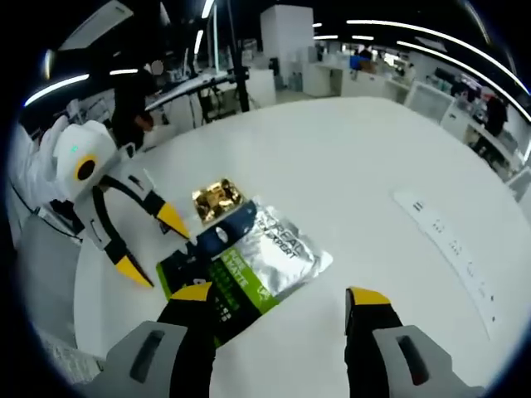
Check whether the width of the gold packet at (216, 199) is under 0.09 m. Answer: yep
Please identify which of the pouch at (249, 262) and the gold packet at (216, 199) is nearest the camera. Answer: the pouch
